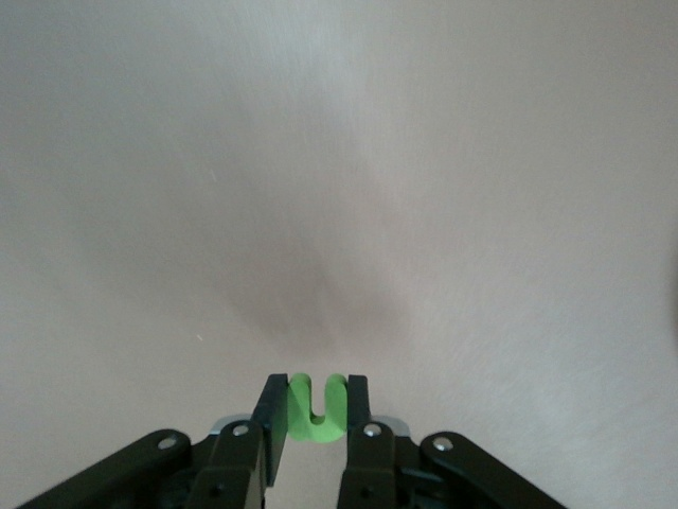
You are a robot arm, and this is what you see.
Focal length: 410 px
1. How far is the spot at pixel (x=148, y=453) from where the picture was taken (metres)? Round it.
0.10 m
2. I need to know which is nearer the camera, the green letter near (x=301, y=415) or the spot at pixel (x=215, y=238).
the green letter near (x=301, y=415)
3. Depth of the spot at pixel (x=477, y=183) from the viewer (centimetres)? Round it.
20 cm
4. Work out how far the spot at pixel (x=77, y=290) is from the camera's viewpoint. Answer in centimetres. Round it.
22 cm
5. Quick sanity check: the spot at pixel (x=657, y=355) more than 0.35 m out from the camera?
no
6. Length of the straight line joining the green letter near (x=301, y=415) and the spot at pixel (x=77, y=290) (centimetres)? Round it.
15 cm
